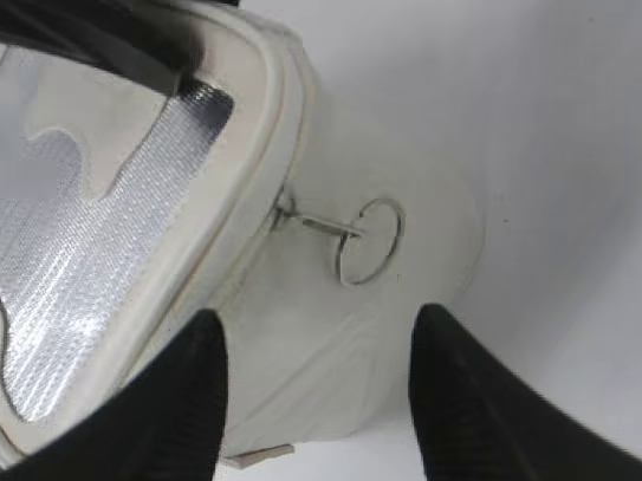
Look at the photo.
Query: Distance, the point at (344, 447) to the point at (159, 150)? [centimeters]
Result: 15.8 centimeters
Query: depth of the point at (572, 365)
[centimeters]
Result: 20.2 centimeters
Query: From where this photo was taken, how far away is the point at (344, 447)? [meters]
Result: 0.249 meters
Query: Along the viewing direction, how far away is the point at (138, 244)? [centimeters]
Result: 14.6 centimeters
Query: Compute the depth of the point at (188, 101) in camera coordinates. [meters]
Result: 0.146 meters
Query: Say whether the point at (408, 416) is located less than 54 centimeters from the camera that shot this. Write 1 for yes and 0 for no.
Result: 1
